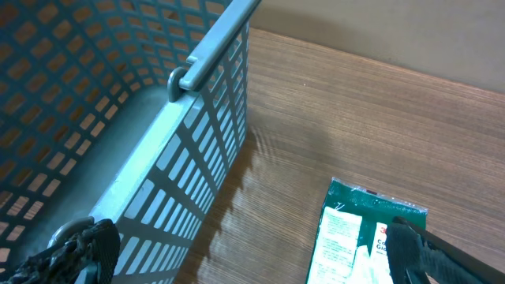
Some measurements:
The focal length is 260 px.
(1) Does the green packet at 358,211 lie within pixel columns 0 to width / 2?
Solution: no
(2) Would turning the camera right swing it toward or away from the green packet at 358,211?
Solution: toward
